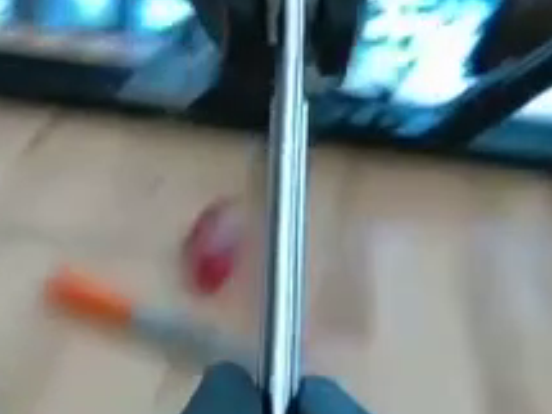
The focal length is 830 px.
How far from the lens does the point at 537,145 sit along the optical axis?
600mm

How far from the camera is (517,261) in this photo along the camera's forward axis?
1.585 ft

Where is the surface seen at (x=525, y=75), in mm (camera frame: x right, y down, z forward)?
(164, -86, 581)

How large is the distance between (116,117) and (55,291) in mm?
232

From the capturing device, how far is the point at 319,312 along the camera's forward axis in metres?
0.410

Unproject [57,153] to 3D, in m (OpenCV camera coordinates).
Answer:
(-0.143, -0.035, 0.536)

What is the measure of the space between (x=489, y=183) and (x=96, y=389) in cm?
33.7

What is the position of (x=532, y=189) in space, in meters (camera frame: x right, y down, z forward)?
(0.170, -0.011, 0.578)

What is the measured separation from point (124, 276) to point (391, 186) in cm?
21.0

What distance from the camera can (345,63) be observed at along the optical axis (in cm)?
13.7

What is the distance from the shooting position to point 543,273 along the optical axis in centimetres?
47.4

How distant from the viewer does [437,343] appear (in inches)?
15.76

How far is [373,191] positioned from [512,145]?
4.73 inches

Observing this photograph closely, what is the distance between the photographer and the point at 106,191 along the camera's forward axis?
49.6 centimetres

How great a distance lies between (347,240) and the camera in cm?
48.0

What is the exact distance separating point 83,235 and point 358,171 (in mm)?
204

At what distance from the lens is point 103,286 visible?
1.326ft
